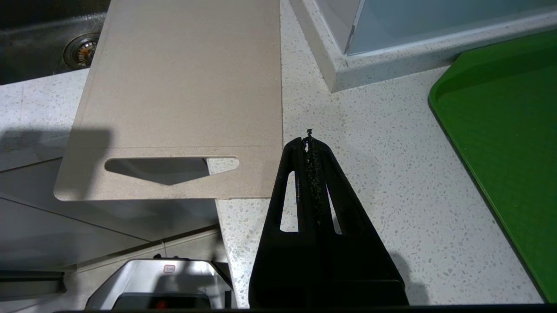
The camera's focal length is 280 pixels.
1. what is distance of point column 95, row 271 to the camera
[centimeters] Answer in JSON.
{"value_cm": 112.1}
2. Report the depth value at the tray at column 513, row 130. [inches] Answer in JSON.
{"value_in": 13.5}
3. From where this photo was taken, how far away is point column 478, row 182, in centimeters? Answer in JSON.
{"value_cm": 30.9}
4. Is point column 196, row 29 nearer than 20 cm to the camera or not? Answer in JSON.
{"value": false}
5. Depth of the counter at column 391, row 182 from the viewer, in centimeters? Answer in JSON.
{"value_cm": 31.4}
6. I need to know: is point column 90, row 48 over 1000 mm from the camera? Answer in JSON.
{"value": false}
